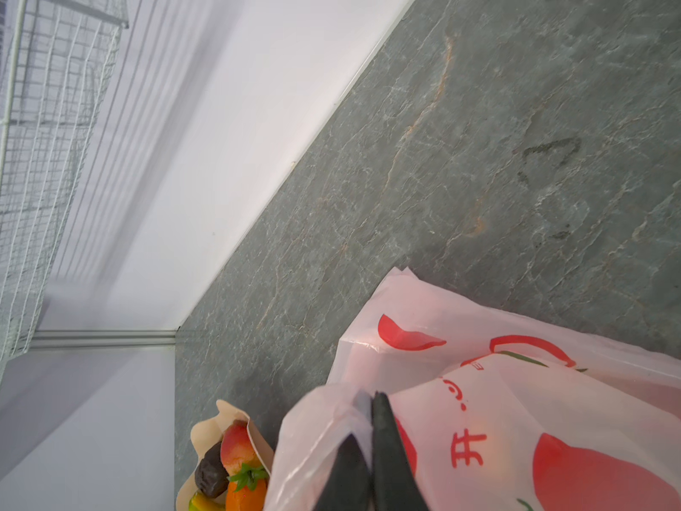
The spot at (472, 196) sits 0.264 m from the camera.
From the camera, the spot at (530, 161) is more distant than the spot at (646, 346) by 0.067 m.
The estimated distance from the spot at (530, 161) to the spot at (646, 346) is 0.148 m.
